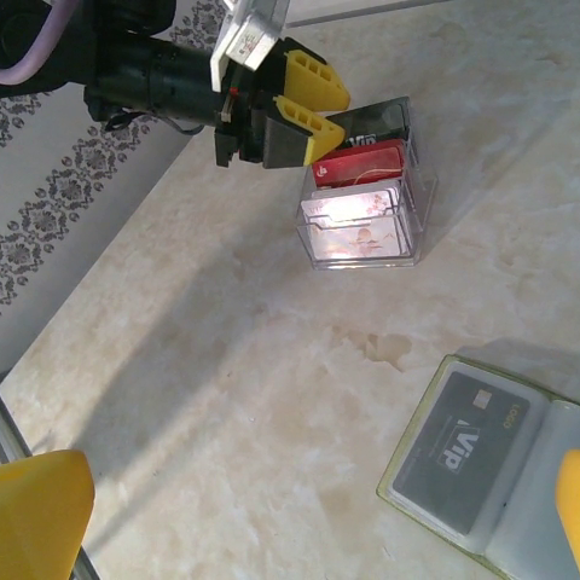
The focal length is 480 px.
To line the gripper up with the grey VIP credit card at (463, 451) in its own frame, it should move 84 mm to the right and 135 mm down.
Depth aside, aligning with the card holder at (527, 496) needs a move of 110 mm to the right and 136 mm down.
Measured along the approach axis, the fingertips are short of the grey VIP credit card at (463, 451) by 146 mm.
